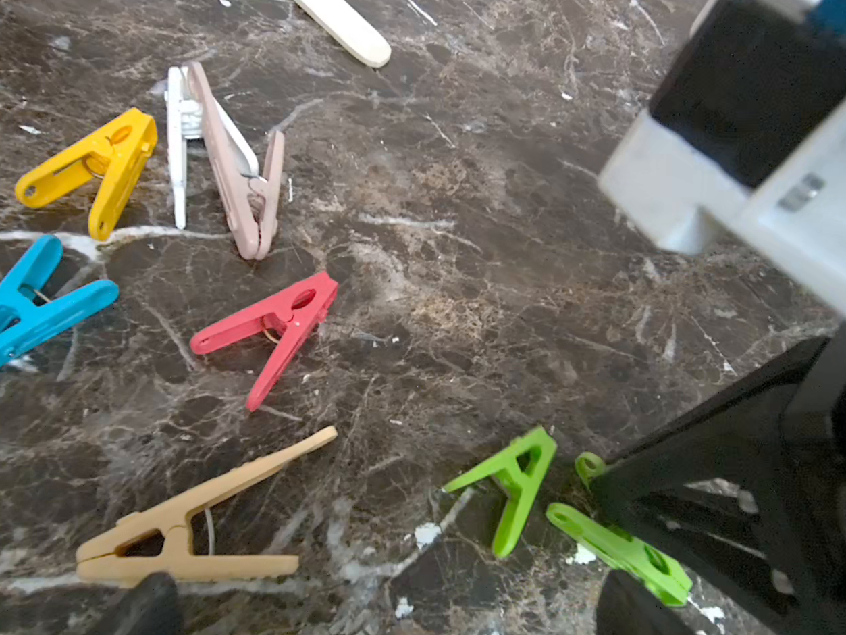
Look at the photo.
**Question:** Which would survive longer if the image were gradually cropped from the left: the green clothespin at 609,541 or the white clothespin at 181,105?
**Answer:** the green clothespin

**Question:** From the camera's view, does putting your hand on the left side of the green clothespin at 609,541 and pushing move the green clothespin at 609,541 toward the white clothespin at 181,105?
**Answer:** no

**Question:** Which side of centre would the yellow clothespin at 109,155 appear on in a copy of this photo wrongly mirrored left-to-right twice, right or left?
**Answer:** left

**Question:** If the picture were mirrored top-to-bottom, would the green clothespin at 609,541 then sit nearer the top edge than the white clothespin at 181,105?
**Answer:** yes

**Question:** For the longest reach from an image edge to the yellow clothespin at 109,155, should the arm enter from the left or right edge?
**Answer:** right

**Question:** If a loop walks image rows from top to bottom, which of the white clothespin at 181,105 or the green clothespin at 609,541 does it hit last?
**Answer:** the green clothespin

